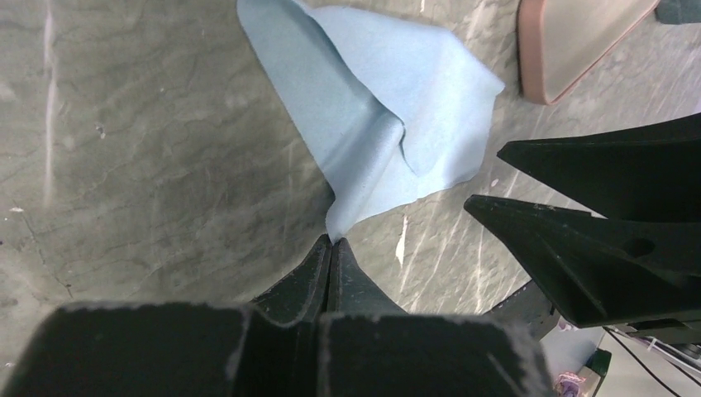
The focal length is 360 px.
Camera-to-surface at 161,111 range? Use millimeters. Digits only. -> 106
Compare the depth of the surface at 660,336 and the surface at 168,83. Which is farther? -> surface at 660,336
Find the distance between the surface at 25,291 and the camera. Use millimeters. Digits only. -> 102
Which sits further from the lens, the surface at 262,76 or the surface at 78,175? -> surface at 262,76
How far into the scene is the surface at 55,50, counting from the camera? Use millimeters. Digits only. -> 87
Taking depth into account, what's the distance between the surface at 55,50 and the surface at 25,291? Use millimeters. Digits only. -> 68
